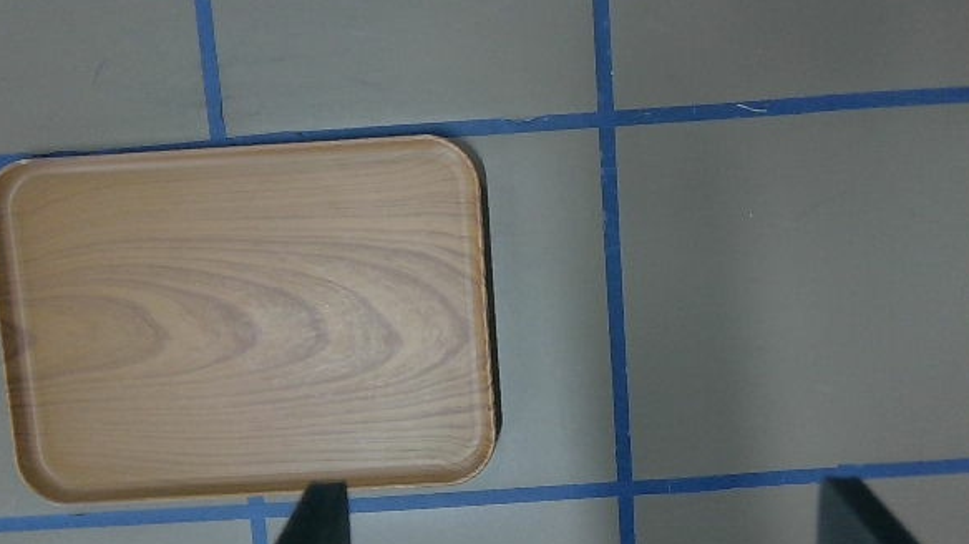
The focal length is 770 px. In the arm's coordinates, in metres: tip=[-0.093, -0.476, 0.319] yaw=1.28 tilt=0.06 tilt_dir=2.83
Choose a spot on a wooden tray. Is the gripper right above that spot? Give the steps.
Wooden tray: pixel (249, 314)
Where the gripper would land: (542, 283)
Error right in the picture ~ -0.188 m
Error up in the picture ~ -0.016 m
Picture right, in the arm's axes = (cos(yaw), sin(yaw)) = (cos(1.28), sin(1.28)) = (0.287, 0.958)
Picture up, in the arm's axes = (-sin(yaw), cos(yaw)) = (-0.958, 0.287)
Move = error right * picture right + error up * picture up = -0.188 * (0.287, 0.958) + (-0.016) * (-0.958, 0.287) = (-0.039, -0.185) m
Target = tip + move = (-0.093, -0.476) + (-0.039, -0.185) = (-0.132, -0.661) m
Distance to move = sqrt((-0.039)**2 + (-0.185)**2) = 0.189 m
Lined up (within 0.02 m)? 0.189 >= 0.02, so no
